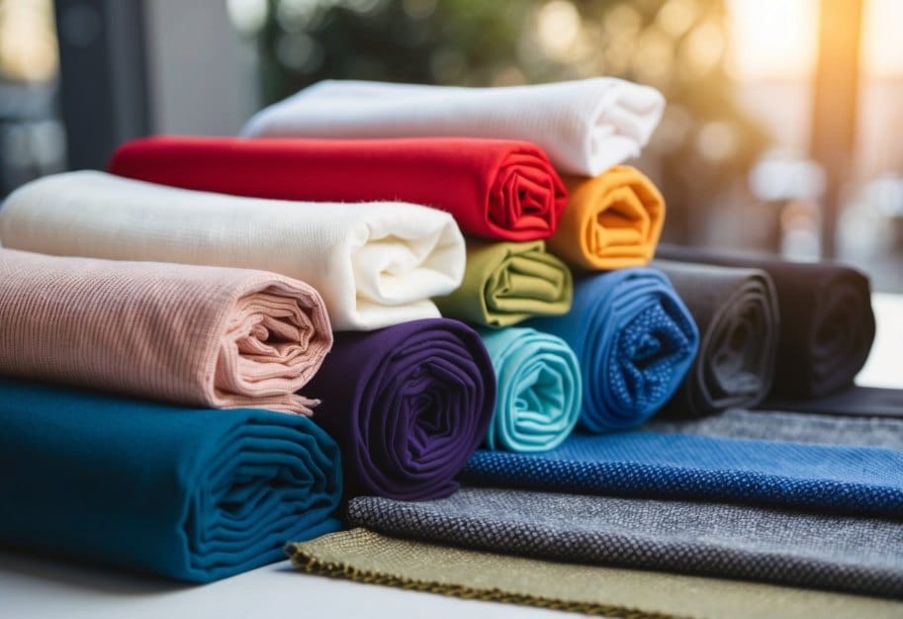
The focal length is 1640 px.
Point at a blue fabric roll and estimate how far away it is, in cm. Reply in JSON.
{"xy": [625, 345], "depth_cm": 116.9}
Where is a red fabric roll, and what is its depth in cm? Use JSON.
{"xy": [367, 176], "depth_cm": 111.6}
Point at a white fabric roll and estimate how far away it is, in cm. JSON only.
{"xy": [479, 113], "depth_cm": 116.2}
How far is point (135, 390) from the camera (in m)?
0.951
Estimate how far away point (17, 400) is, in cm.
96.6
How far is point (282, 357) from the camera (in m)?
0.977
